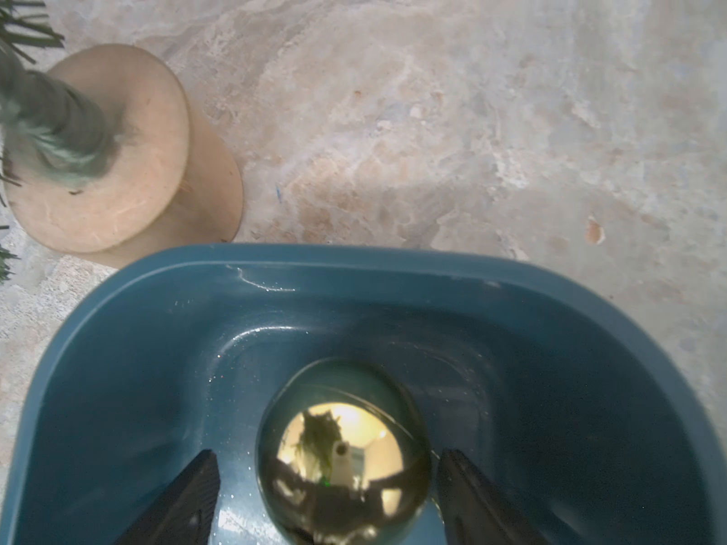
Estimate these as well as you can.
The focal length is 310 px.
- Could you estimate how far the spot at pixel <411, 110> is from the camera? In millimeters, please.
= 159
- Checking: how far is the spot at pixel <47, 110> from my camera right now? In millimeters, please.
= 83
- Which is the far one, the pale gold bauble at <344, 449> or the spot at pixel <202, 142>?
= spot at pixel <202, 142>
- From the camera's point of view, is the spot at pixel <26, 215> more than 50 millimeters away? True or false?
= True
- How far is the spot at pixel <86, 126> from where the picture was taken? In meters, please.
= 0.094
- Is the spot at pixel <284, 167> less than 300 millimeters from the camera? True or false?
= True
